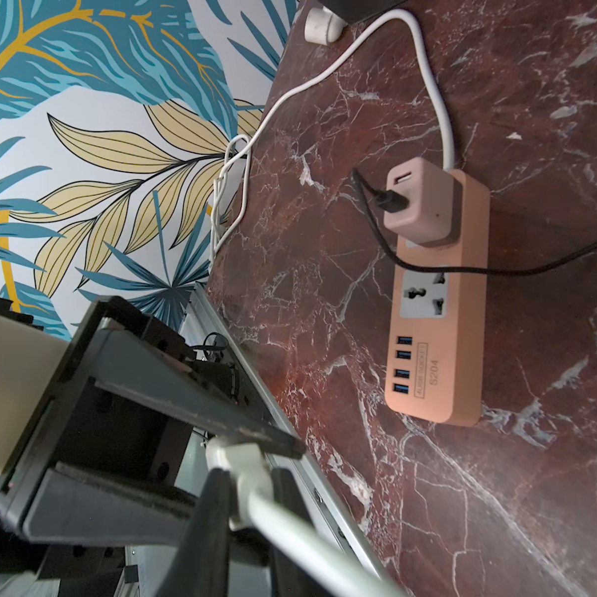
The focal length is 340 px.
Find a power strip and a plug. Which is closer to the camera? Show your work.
Power strip: pixel (437, 326), depth: about 22.1 cm
Plug: pixel (421, 202), depth: about 19.9 cm
Comparison: 19.9 < 22.1
Closer to the camera: plug
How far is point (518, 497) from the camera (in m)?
0.191
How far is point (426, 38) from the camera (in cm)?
31.8
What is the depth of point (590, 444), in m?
0.171
